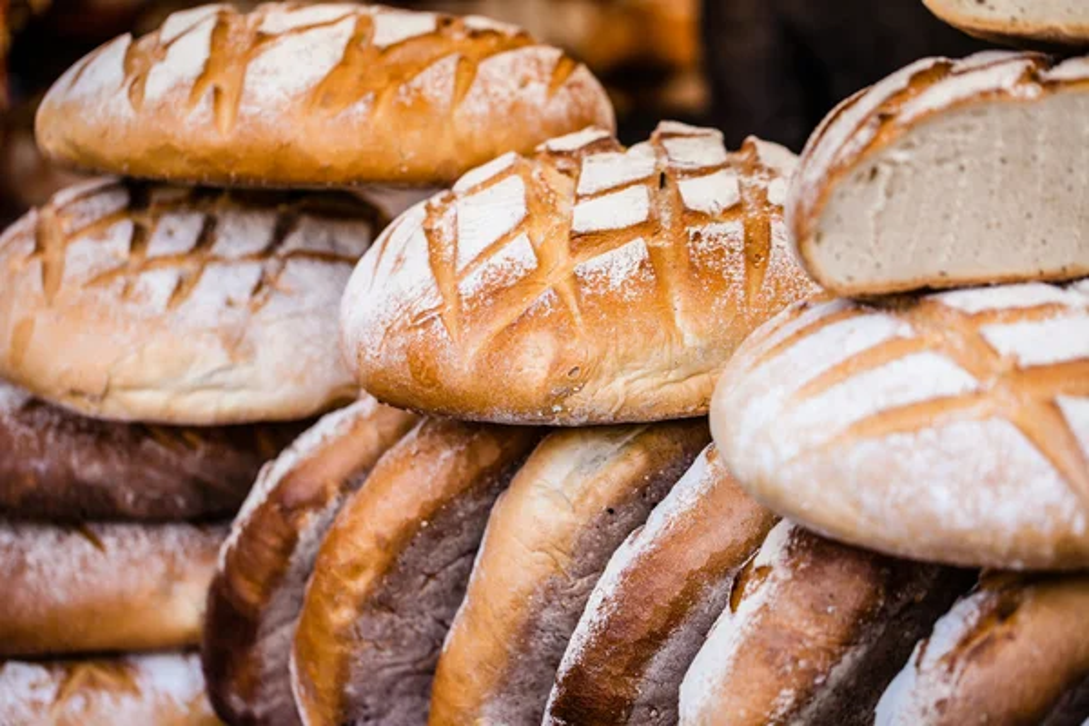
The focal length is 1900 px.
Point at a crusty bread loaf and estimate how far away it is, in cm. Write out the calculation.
Position in the image: (578, 280)
Edge pixels: (345, 345), (781, 225)
Span in the image = √((781 − 345)² + (345 − 225)²) = 452 px
Real span ≈ 28.0 cm
Depth = focal length × real span / span in the image = 1900 × 28.0 / 452 = 117.7 cm
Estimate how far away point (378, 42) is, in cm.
145.3
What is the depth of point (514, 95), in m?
1.47
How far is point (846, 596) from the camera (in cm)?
100.6
